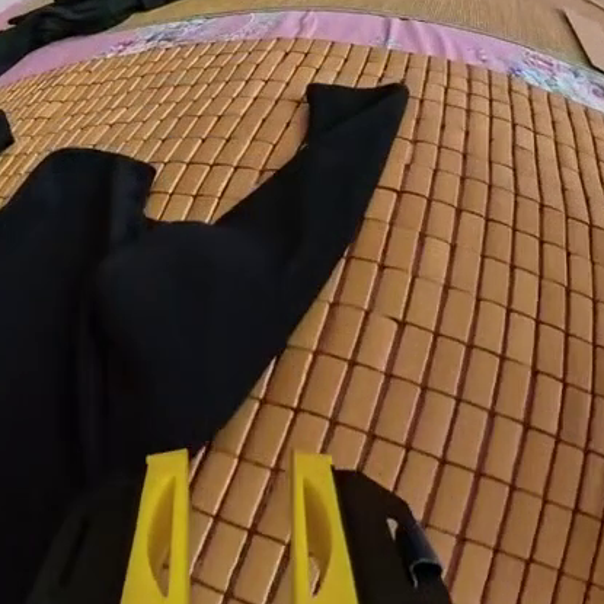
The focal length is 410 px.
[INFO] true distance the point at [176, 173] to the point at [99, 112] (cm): 22.2
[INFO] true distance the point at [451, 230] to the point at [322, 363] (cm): 16.2
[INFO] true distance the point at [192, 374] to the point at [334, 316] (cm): 11.0
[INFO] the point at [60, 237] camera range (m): 0.352
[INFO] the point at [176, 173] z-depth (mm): 403
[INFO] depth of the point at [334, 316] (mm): 301
